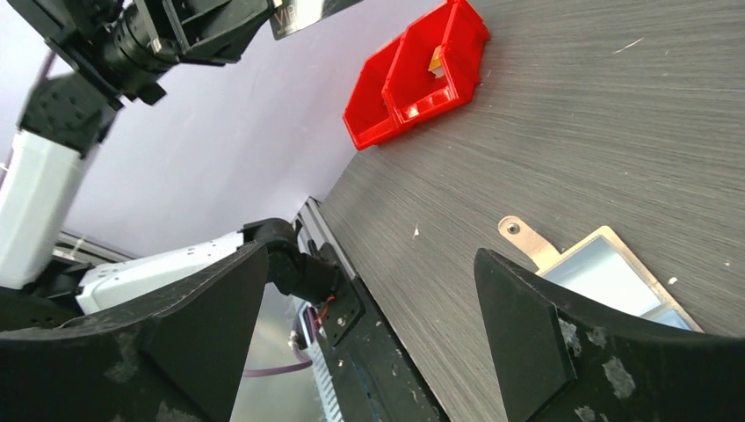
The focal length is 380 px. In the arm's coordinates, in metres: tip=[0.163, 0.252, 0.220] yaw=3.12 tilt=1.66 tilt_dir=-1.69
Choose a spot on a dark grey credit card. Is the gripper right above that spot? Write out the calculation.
Dark grey credit card: at (285, 25)
Spot straight below the gripper: (605, 396)
Gap right in the image ≈ -0.031 m
Gap up in the image ≈ 0.218 m
Image right, in the arm's axes = (cos(yaw), sin(yaw)) = (cos(3.12), sin(3.12)) = (-1.000, 0.022)
Image up, in the arm's axes = (-sin(yaw), cos(yaw)) = (-0.022, -1.000)
Move = gap right · image right + gap up · image up = -0.031 · (-1.000, 0.022) + 0.218 · (-0.022, -1.000) = (0.026, -0.219) m
New position = tip + move = (0.163, 0.252) + (0.026, -0.219) = (0.189, 0.033) m
Length of the move = √(0.026² + (-0.219)²) = 0.221 m
Lined up (within 0.02 m)? 0.221 ≥ 0.02, so no
